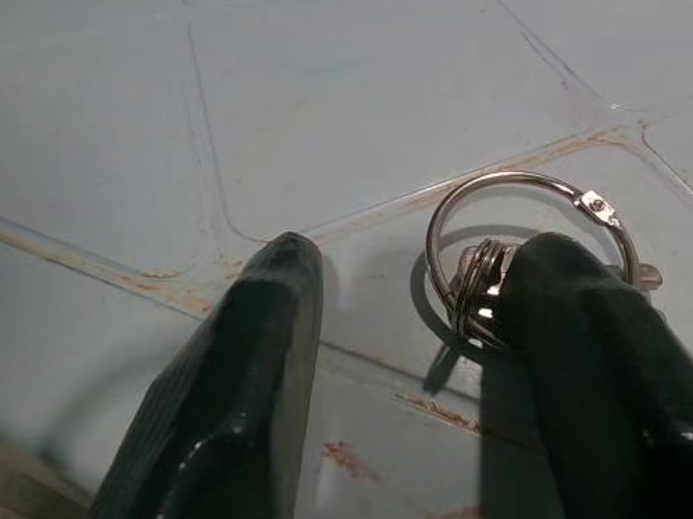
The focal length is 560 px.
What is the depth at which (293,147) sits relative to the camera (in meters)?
0.141

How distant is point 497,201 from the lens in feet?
0.428

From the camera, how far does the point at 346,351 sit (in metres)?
0.105

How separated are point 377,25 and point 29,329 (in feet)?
0.444

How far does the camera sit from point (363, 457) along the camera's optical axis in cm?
9.4

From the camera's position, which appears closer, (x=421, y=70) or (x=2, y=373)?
(x=2, y=373)

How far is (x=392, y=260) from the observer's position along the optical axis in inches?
4.69

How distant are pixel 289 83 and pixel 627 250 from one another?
10.0 cm

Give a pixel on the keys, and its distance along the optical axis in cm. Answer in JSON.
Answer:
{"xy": [493, 276], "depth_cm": 10.8}

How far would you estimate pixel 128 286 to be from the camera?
113mm

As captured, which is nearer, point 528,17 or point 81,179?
point 81,179

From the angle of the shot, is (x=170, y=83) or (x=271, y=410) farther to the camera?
(x=170, y=83)

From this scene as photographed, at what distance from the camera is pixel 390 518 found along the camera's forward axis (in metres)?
0.088

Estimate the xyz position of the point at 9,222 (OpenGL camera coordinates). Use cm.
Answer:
(-7.3, 0.8, -12.3)

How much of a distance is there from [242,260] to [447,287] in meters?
0.043

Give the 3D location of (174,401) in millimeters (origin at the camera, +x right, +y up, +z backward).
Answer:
(-19, -16, -64)

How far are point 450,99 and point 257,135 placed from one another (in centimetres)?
5.5

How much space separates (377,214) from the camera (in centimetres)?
12.7
